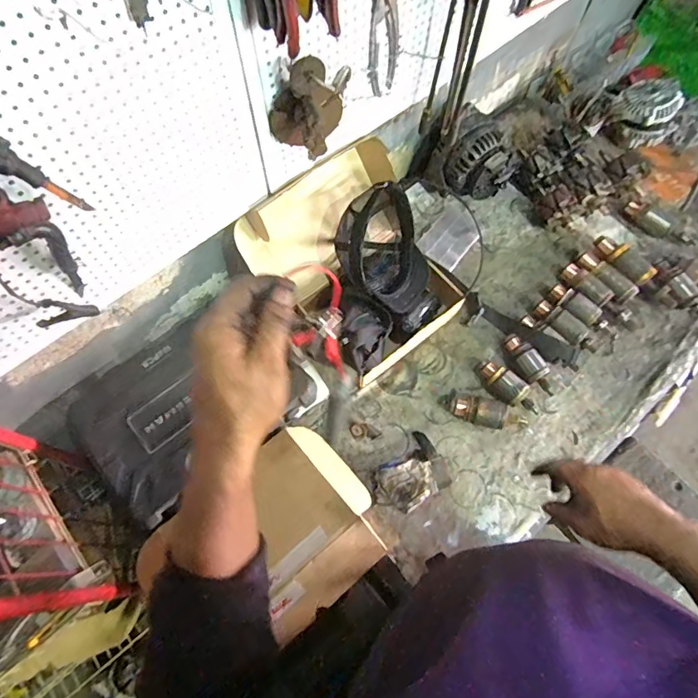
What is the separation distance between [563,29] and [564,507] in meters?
1.232

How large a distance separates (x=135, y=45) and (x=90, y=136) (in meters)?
0.108

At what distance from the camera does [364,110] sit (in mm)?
802

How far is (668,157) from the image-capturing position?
1307 mm

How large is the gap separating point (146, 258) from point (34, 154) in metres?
0.241

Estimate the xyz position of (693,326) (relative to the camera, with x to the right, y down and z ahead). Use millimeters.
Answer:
(730, -48, 1013)

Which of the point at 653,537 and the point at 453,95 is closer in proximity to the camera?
the point at 653,537

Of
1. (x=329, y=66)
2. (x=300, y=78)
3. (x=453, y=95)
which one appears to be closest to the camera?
(x=300, y=78)

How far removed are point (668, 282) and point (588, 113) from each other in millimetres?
502

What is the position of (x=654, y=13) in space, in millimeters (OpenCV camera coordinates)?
(859, -943, 1345)

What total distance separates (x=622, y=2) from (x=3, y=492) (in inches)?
71.56

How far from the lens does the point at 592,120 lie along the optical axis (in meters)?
1.210

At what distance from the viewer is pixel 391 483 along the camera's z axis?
83.3cm

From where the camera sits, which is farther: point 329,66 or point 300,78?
point 329,66

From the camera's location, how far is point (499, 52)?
1064mm

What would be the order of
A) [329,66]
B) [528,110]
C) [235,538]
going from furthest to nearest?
[528,110]
[329,66]
[235,538]

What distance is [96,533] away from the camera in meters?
0.899

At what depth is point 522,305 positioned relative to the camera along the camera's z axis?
3.320 feet

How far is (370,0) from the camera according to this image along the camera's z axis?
65.0cm

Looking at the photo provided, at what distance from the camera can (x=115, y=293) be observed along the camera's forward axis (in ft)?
2.412

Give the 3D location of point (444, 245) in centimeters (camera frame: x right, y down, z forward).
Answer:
(21.1, -22.9, 106.0)

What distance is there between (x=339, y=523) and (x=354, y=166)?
646 millimetres

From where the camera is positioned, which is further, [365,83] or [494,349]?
[494,349]
